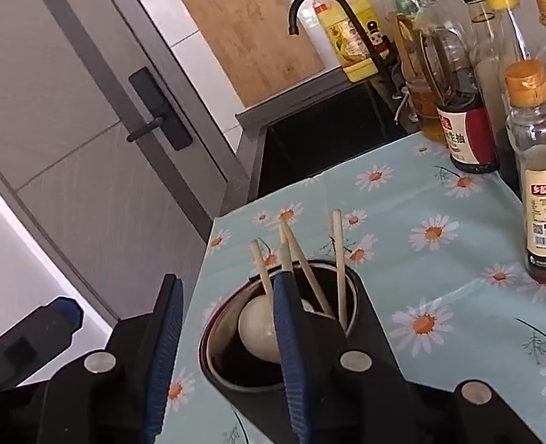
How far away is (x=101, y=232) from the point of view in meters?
1.438

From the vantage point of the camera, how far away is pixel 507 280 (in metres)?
0.347

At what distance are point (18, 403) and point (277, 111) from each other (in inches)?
42.90

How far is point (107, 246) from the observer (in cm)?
147.5

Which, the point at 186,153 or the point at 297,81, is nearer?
the point at 297,81

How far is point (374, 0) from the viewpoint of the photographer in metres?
0.952

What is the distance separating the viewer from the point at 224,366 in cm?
25.1

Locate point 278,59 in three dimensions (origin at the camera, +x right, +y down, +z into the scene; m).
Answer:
(0.022, -0.435, 1.039)

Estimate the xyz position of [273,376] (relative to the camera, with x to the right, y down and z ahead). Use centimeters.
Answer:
(0.2, 10.7, 26.7)

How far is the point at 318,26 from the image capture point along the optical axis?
999 mm

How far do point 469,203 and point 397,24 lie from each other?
0.868 feet

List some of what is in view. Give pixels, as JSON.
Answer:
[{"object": "cup", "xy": [275, 382]}]

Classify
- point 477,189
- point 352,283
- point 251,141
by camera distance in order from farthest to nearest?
1. point 251,141
2. point 477,189
3. point 352,283

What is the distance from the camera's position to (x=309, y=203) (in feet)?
2.137

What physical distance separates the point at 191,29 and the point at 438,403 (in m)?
1.126

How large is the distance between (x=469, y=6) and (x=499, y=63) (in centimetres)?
6.6

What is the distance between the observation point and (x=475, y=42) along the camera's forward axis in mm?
375

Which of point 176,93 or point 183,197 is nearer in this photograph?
point 176,93
